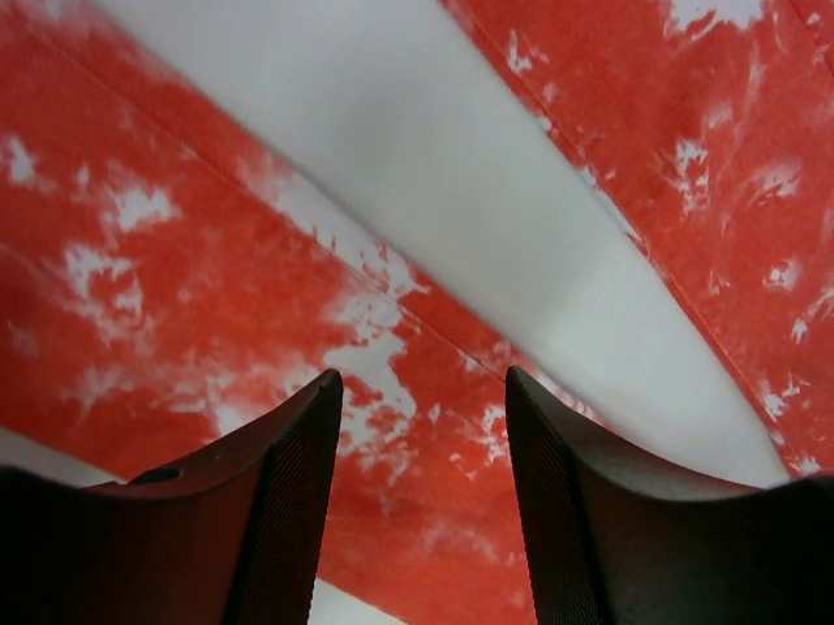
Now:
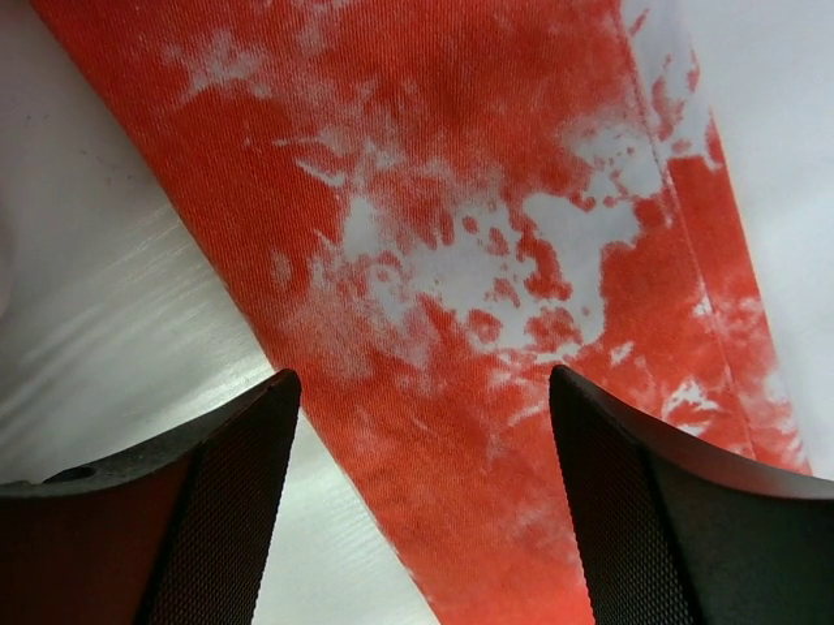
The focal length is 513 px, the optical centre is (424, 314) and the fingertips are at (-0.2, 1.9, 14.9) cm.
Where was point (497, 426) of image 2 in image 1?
[381, 491]
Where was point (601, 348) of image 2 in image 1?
[420, 415]
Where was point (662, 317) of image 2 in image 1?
[448, 381]
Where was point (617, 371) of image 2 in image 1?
[438, 424]
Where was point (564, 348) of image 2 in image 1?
[398, 426]
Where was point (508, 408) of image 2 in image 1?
[384, 475]
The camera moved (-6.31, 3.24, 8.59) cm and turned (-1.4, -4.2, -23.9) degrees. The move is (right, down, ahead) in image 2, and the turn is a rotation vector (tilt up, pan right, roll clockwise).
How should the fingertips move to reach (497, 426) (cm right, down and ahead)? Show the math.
Match in image 1: (381, 491)
Lens distortion: small
Without the rotation = (381, 491) rotated by (1.4, 4.2, 23.9) degrees = (354, 452)
Parallax in x = 354 - 497 = -143 px
Pixels from centre = 354 - 424 = -70 px
Depth = (focal length * move right - pixels from centre * move ahead) / parallax = (513 * (-6.31) - (-70) * 8.59) / (-143) = (-3237.03 - (-601.3)) / (-143) = -2635.73 / (-143) = 18.4 cm
Right of the camera = (x - centre x) * depth / focal length = (497 - 424) * 18.4 / 513 = 2.6 cm
Down from the camera = (y - centre y) * depth / focal length = (426 - 314) * 18.4 / 513 = 4.0 cm
From the fingertips = (right, down, depth) - fingertips = (2.6, 4.0, 18.4) - (-0.2, 1.9, 14.9) = (2.8, 2.1, 3.5) cm
Between the fingers? no
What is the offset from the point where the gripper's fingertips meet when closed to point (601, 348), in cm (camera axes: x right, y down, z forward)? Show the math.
Match in image 1: (420, 415)
Lens distortion: small
Without the rotation = (420, 415) rotated by (1.4, 4.2, 23.9) degrees = (419, 400)
Parallax in x = 419 - 601 = -182 px
Pixels from centre = 419 - 424 = -5 px
Depth = (focal length * move right - pixels from centre * move ahead) / parallax = (513 * (-6.31) - (-5) * 8.59) / (-182) = (-3237.03 - (-42.95)) / (-182) = -3194.08 / (-182) = 17.5 cm
Right of the camera = (x - centre x) * depth / focal length = (601 - 424) * 17.5 / 513 = 6.0 cm
Down from the camera = (y - centre y) * depth / focal length = (348 - 314) * 17.5 / 513 = 1.2 cm
From the fingertips = (right, down, depth) - fingertips = (6.0, 1.2, 17.5) - (-0.2, 1.9, 14.9) = (6.2, -0.7, 2.6) cm
Between the fingers? no
